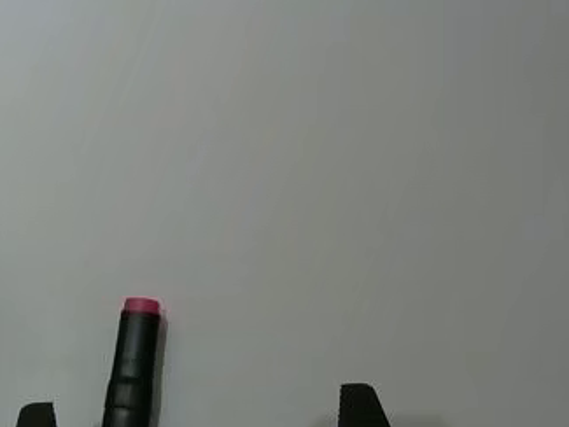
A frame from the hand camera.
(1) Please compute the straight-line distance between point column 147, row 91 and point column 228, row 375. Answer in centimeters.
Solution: Approximately 12.6 centimetres.
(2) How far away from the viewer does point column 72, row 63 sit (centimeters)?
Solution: It's 29.5 centimetres away.
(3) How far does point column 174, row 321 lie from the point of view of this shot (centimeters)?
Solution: Its depth is about 25.9 centimetres.
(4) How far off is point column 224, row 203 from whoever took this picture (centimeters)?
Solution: Close to 28.1 centimetres.
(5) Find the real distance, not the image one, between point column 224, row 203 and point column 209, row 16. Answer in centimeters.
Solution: It's about 9.5 centimetres.
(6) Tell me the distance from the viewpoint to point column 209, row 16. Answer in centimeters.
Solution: Approximately 31.7 centimetres.
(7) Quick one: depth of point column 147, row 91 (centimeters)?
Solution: Depth: 29.6 centimetres.
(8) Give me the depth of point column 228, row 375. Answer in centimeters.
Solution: 25.5 centimetres, roughly.
